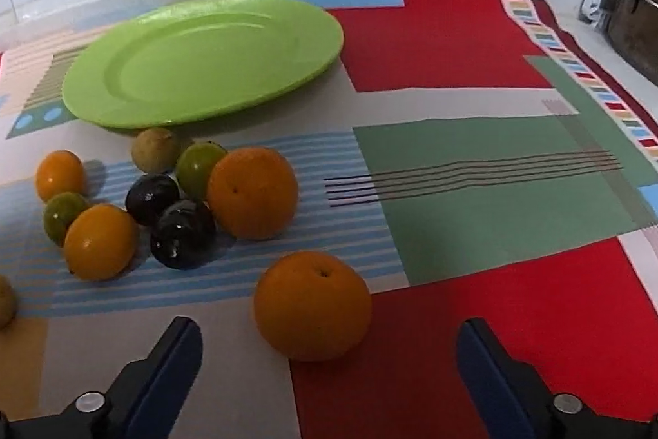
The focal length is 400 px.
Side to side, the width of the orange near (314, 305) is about 0.041 m.
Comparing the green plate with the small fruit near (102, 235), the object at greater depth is the green plate.
